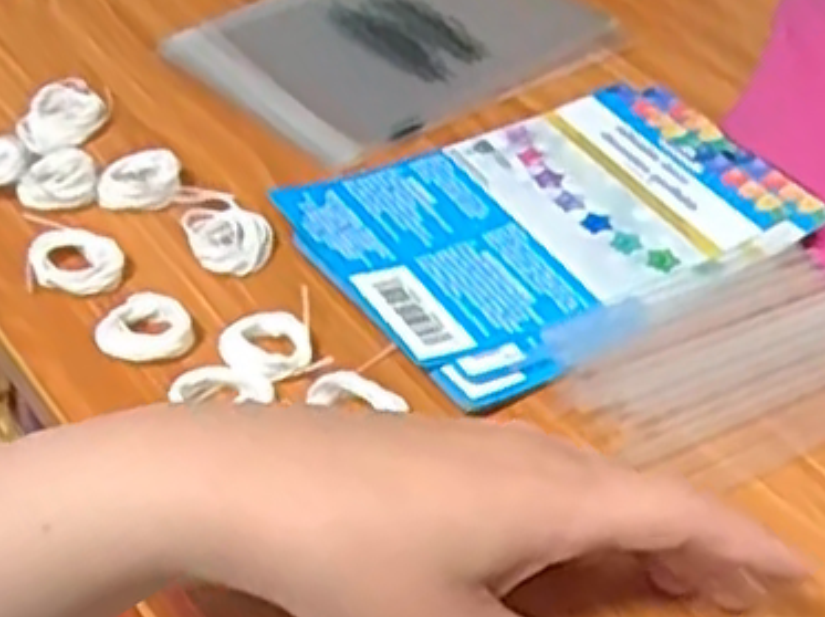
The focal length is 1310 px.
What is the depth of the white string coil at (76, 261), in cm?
48.4
